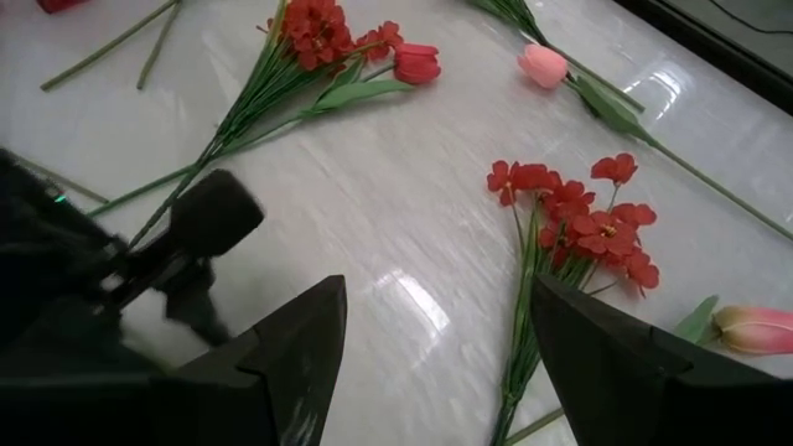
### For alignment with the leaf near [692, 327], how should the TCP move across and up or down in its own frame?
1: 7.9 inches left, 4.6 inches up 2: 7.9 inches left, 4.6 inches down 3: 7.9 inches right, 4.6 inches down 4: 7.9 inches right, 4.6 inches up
3

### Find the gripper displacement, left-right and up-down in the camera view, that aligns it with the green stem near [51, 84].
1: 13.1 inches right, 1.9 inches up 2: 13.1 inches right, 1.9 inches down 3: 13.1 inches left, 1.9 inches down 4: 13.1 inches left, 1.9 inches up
4

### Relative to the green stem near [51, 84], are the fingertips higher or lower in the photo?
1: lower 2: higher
1

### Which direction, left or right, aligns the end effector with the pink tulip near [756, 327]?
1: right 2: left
1

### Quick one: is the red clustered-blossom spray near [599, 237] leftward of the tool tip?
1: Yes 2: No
2

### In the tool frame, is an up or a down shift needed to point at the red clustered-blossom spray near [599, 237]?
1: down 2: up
1

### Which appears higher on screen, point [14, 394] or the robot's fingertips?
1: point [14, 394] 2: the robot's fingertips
2

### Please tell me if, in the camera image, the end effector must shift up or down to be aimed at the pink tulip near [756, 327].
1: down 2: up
1

